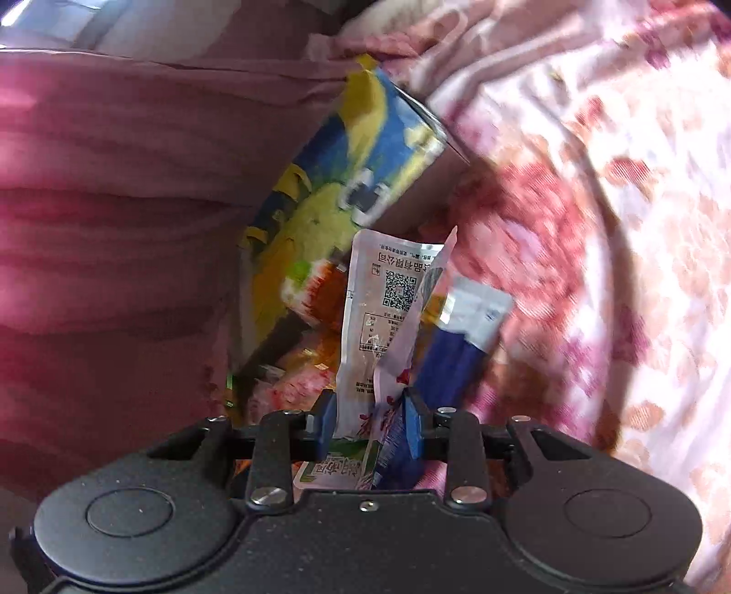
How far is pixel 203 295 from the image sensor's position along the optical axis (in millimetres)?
586

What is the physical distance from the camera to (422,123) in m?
0.276

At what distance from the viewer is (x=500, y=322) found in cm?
20.2

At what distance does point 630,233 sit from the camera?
5.90 inches

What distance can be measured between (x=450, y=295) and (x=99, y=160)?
609 millimetres

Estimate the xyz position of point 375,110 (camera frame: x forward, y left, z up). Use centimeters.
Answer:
(36.3, -0.8, 24.8)

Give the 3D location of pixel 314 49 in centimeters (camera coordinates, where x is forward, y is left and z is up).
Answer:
(46.0, 9.7, 46.5)

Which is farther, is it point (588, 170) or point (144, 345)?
point (144, 345)

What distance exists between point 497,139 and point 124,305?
61.7 centimetres

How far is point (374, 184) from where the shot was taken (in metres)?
0.325

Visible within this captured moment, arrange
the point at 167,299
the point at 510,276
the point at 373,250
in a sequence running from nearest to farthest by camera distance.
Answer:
the point at 373,250, the point at 510,276, the point at 167,299

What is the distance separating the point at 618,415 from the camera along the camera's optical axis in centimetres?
13.3

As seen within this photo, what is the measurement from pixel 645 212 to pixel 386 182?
9.05 inches

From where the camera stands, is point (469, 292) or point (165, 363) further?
point (165, 363)

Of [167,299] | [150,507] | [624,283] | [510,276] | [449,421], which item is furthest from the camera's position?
[167,299]

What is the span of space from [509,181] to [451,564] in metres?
0.241

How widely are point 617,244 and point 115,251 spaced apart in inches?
27.27

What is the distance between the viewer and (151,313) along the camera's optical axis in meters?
0.545

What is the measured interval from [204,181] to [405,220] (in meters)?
0.464

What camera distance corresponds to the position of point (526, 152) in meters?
0.212

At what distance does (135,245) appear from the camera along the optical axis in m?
0.509

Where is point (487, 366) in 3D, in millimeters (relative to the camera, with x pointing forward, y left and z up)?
(203, -74, -32)

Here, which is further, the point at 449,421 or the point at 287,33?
the point at 287,33
